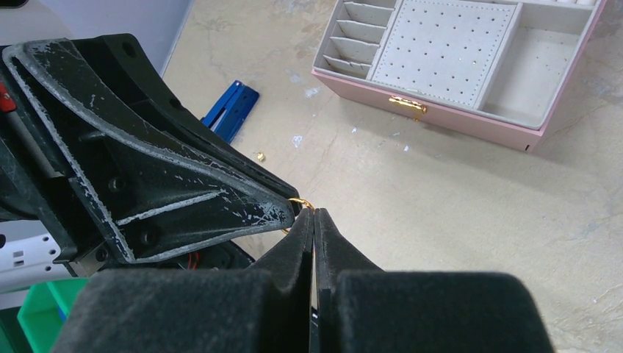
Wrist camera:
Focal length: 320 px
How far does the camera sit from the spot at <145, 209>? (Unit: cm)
14.6
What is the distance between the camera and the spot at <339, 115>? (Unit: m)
0.420
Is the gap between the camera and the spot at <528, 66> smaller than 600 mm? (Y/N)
Y.
